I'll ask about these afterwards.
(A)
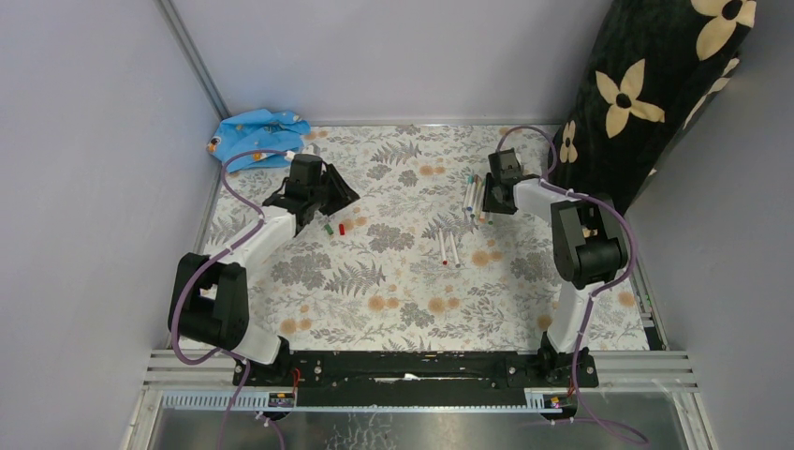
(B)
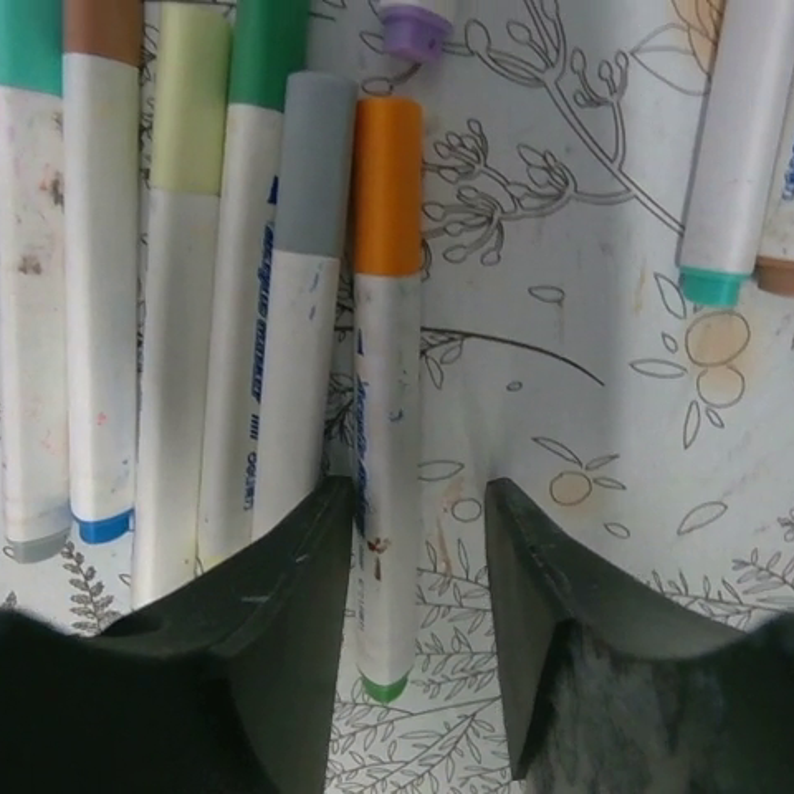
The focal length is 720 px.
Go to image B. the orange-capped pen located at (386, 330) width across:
0.5 inches
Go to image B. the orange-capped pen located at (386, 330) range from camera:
5.2 inches
